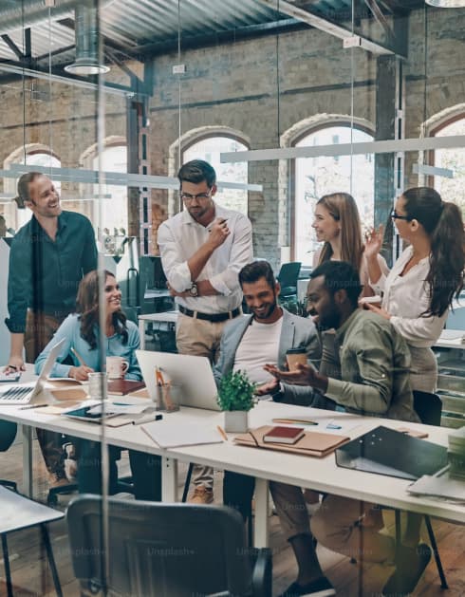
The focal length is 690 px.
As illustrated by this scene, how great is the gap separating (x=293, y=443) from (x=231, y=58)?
147cm

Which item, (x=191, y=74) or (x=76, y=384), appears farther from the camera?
(x=191, y=74)

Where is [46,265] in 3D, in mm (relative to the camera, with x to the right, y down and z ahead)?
(-451, -81, 1685)

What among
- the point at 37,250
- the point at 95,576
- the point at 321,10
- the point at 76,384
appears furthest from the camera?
the point at 321,10

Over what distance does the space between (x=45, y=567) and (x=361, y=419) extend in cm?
114

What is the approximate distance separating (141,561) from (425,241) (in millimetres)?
1430

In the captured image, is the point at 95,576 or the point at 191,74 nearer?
the point at 95,576

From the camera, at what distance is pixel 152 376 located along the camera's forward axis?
2477 millimetres

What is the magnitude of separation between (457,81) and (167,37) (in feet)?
3.27

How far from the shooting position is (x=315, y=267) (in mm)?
2561

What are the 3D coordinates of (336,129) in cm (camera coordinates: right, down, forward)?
(37, -60, 246)

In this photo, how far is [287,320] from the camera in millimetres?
2676

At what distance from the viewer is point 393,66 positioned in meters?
2.36

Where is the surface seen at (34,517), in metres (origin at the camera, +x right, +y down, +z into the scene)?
(-0.45, 0.50, 1.59)

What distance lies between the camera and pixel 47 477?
165 cm

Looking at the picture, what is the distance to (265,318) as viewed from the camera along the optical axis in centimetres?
274

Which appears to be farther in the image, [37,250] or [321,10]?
[321,10]

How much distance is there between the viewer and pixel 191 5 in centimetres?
254

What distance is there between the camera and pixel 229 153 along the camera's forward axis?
269 centimetres

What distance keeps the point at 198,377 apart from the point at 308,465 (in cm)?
68

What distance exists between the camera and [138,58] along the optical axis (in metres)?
2.30

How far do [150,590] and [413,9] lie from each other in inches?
77.1

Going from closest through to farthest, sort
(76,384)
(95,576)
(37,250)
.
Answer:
(95,576) < (37,250) < (76,384)
